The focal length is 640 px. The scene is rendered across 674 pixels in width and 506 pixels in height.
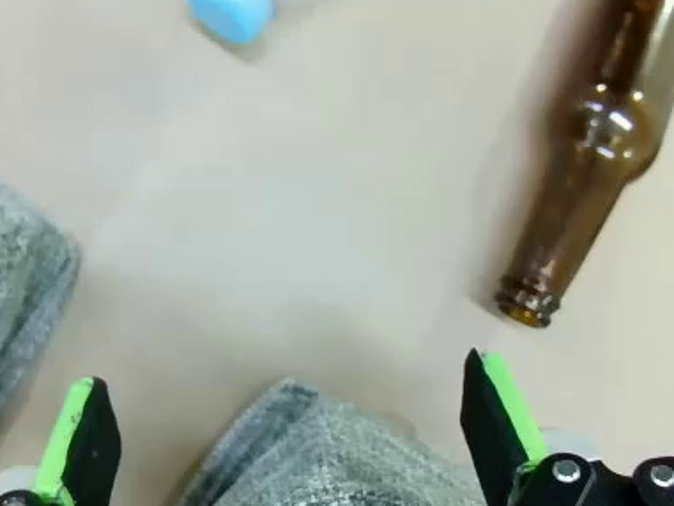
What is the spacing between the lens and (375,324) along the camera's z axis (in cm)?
26.6

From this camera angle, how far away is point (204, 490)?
246 mm

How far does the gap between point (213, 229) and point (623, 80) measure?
7.28 inches

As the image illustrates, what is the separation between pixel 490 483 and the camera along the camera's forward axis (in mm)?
122

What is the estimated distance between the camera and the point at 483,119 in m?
0.284

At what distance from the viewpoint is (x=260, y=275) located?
0.263 m

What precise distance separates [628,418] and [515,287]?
0.091m

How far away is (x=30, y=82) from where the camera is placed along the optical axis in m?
0.263

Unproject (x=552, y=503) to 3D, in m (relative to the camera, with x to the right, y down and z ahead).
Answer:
(0.034, 0.038, 0.091)

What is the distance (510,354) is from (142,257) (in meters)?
0.161

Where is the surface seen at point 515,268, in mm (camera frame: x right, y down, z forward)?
(73, 6, 256)

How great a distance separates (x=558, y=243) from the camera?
0.817ft

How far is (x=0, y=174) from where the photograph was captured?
0.255 m

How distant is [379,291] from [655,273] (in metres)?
0.136
